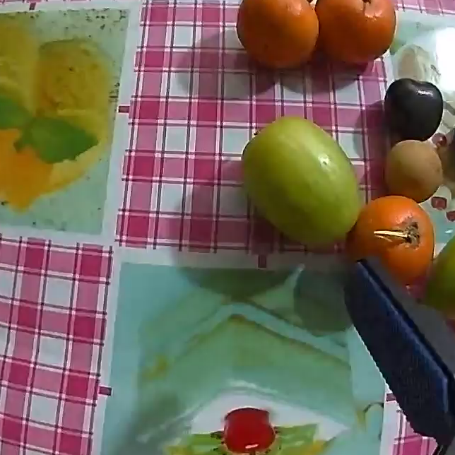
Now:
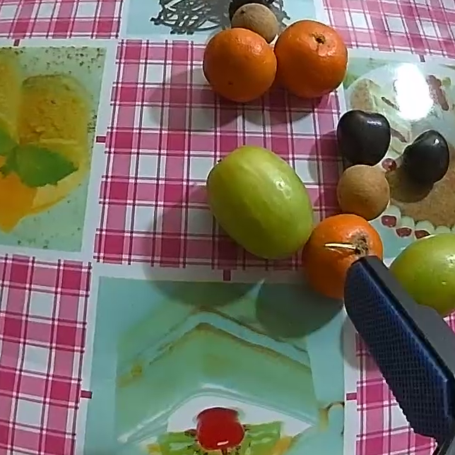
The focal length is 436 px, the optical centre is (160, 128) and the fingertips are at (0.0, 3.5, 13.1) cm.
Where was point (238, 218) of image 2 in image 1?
[275, 199]
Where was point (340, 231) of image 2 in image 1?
[389, 215]
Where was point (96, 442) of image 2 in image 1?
[114, 442]
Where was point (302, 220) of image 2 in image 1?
[348, 201]
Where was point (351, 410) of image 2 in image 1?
[390, 411]
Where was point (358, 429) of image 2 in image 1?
[396, 432]
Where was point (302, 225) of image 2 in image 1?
[348, 207]
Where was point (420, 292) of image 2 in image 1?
out of view
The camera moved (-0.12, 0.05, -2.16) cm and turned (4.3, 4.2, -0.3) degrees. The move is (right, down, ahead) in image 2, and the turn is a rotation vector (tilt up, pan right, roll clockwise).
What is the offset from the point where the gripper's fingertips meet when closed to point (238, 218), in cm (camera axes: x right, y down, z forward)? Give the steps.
Same point in image 1: (275, 199)
Lens distortion: small
With the camera's turn undone = (275, 199) rotated by (-4.3, -4.2, 0.3) degrees = (242, 232)
Disparity in y = 232 − 218 = 14 px
Pixels from centre = 232 − 128 = 104 px
Depth = (focal length × move down − pixels from centre × move ahead) / disparity = (436 × 0.05 − 104 × (-2.16)) / 14 = (21.8 − (-224.64)) / 14 = 246.44 / 14 = 17.6 cm
Right of the camera = (x − centre x) × depth / focal length = (238 − 160) × 17.6 / 436 = 3.1 cm
Down from the camera = (y − centre y) × depth / focal length = (218 − 128) × 17.6 / 436 = 3.6 cm
Offset = (right, down, depth) − fingertips = (3.1, 3.6, 17.6) − (0.0, 3.5, 13.1) = (3.1, 0.1, 4.5) cm
Would closing now pinch that exact spot? no
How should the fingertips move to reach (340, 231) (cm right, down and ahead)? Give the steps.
Same point in image 1: (389, 215)
Lens distortion: significant, but it mostly cancels in the depth
With the camera's turn undone = (389, 215) rotated by (-4.3, -4.2, 0.3) degrees = (353, 247)
Disparity in y = 247 − 231 = 16 px
Pixels from centre = 247 − 128 = 119 px
Depth = (focal length × move down − pixels from centre × move ahead) / disparity = (436 × 0.05 − 119 × (-2.16)) / 16 = (21.8 − (-257.04)) / 16 = 278.84 / 16 = 17.4 cm
Right of the camera ≈ 7.8 cm
Down from the camera ≈ 4.5 cm
Offset = (right, down, depth) − fingertips = (7.8, 4.5, 17.4) − (0.0, 3.5, 13.1) = (7.8, 1.0, 4.3) cm
Would closing now pinch that exact spot? no
